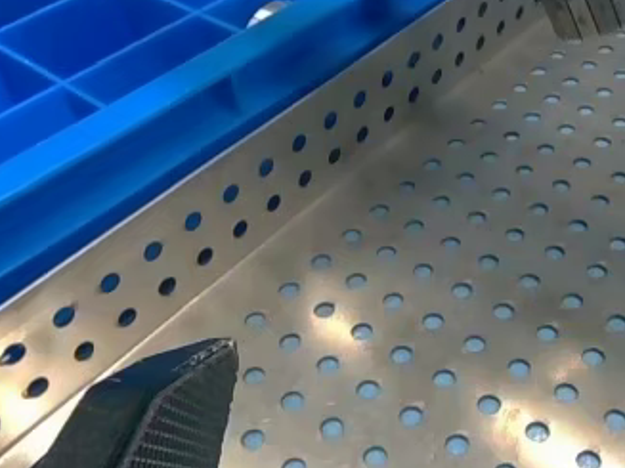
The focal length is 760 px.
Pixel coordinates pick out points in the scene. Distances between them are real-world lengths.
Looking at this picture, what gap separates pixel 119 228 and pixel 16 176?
0.029 metres

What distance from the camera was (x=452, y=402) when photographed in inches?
8.26

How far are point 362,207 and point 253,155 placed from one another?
4.9cm

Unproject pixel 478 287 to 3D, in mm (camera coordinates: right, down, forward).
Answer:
(54, 17, 239)

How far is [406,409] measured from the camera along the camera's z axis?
0.211 m

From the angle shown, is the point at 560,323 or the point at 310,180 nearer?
the point at 560,323

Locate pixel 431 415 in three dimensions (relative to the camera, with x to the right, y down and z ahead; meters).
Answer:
(0.033, 0.051, 0.207)

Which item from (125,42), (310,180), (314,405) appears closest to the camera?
(314,405)

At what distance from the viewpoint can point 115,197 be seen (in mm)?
232

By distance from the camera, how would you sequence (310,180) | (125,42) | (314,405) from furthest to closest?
(125,42) > (310,180) > (314,405)

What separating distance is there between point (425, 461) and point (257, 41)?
0.474 feet

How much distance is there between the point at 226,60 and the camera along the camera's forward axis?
0.805ft

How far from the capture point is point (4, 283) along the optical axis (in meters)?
0.213

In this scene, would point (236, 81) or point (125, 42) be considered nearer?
point (236, 81)

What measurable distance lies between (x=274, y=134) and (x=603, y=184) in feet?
0.395

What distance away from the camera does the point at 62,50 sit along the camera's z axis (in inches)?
13.00

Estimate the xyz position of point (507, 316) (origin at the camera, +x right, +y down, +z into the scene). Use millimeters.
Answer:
(61, 26, 231)

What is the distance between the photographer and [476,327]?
22.8 cm

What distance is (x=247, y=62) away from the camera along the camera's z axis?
0.245 m

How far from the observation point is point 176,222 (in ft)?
0.763

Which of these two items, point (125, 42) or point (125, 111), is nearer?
point (125, 111)

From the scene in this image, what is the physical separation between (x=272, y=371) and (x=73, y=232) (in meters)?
0.069

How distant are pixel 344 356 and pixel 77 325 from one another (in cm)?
7.6
